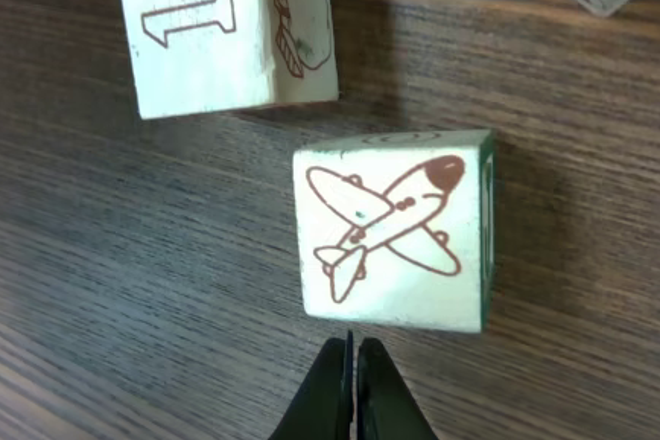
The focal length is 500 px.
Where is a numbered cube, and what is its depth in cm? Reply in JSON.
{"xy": [230, 19], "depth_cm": 8.0}
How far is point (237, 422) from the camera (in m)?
0.133
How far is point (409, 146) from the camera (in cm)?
7.5
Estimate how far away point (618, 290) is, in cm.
9.6
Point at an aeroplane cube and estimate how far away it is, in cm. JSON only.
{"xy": [394, 230], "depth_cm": 7.7}
